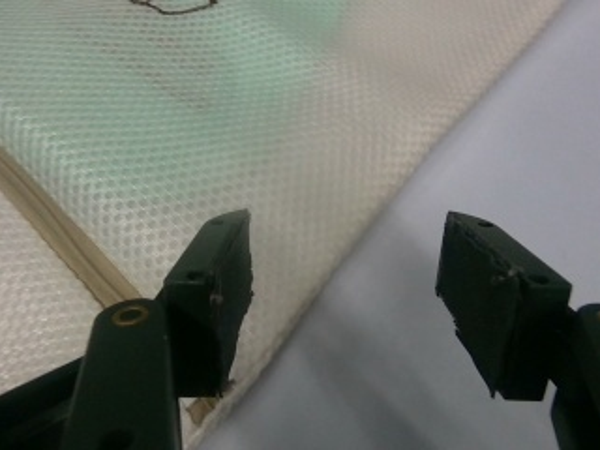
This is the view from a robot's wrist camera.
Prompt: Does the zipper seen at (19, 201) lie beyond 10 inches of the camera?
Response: nope

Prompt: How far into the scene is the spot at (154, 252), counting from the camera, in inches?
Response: 5.7 inches

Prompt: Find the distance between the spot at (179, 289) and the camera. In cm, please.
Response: 7.3 centimetres

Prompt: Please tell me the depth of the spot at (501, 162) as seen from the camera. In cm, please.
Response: 17.9 centimetres

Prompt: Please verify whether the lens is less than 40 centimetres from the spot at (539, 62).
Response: yep

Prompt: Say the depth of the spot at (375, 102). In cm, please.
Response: 18.1 centimetres

